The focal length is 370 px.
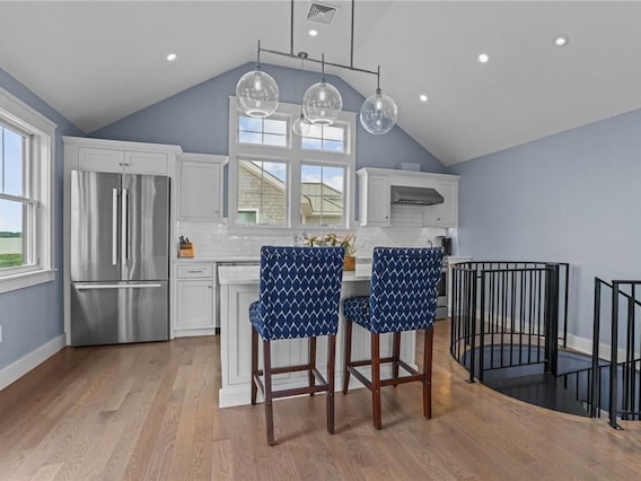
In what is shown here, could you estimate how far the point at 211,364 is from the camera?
3534 millimetres

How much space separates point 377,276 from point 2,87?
317 cm

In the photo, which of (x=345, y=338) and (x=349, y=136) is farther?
(x=349, y=136)

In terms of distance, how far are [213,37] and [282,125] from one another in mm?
1705

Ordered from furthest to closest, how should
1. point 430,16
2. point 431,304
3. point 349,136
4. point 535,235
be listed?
point 349,136 > point 535,235 > point 430,16 > point 431,304

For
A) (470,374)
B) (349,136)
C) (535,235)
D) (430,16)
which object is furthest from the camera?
(349,136)

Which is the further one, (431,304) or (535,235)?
(535,235)

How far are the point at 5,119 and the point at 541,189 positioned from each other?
5.59 m

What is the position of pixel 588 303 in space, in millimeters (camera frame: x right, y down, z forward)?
(2974, 695, 4068)

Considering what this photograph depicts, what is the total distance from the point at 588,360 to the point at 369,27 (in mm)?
4451

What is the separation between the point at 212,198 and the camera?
4.92m

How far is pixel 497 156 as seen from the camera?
5360mm

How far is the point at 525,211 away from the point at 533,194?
0.81ft

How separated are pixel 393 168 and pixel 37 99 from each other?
15.0 feet

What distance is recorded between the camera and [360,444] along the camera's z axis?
218cm

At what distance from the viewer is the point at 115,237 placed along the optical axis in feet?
13.3

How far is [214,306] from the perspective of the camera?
15.0 feet

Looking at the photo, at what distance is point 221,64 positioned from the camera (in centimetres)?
490

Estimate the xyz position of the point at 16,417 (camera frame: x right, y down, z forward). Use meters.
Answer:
(-1.98, 1.15, 2.48)

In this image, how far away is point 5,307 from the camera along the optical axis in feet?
9.77

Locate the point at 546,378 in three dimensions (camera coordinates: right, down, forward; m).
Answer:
(2.17, 1.32, 3.52)

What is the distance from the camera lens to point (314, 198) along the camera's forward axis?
573cm

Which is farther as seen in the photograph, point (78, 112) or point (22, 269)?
point (78, 112)
